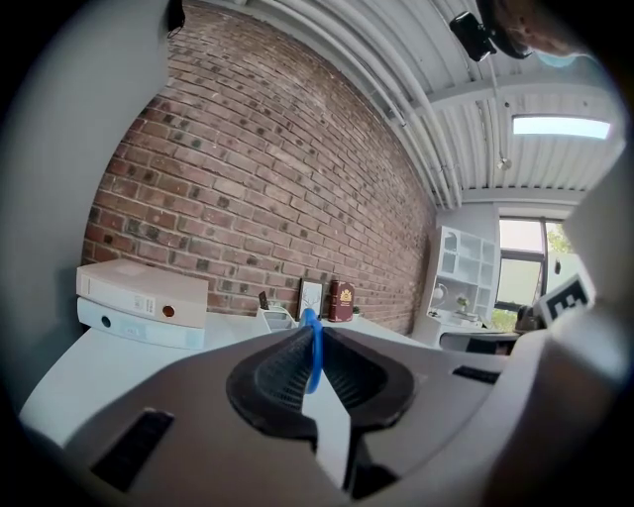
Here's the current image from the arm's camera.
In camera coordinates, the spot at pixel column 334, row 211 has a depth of 80.7 cm.
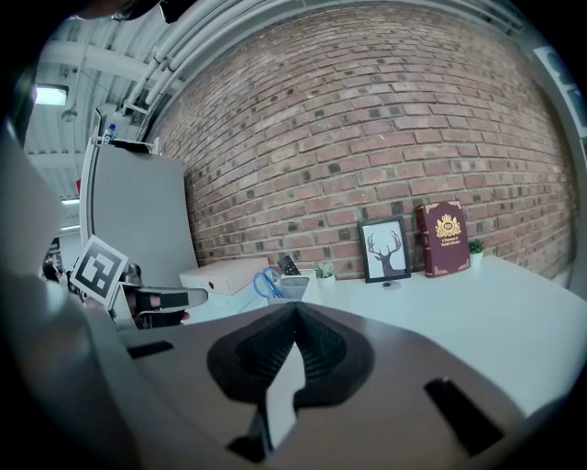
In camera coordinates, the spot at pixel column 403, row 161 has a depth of 36.9 cm.
